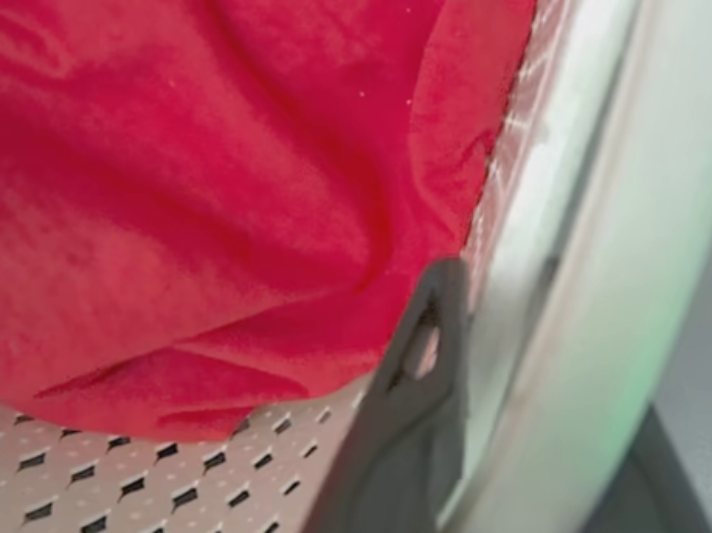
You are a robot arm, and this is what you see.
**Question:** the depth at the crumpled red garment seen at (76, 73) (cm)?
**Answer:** 18.3 cm

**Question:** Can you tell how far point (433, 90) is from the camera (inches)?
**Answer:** 7.0 in

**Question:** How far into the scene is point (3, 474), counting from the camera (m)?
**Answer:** 0.202 m

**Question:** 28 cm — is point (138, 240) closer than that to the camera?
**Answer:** yes

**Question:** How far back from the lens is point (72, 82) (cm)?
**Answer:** 18.4 cm

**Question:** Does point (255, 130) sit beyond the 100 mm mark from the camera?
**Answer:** yes

